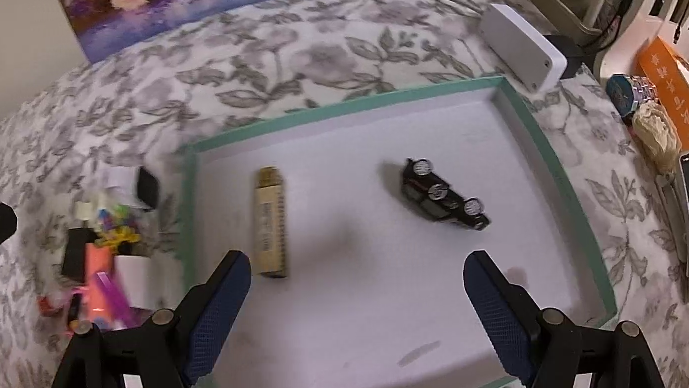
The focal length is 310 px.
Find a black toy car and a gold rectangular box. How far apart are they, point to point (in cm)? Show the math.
Black toy car: at (443, 198), depth ≈ 19.5 cm
Gold rectangular box: at (272, 223), depth ≈ 20.2 cm
Difference in the image plane ≈ 11.6 cm
Depth difference = 20.2 − 19.5 = 0.7 cm
Distance = √(difference in the image plane² + depth difference²) = √(11.6² + 0.7²) = 11.6 cm
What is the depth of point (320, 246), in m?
0.214
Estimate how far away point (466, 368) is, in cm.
16.6
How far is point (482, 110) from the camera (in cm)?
26.5
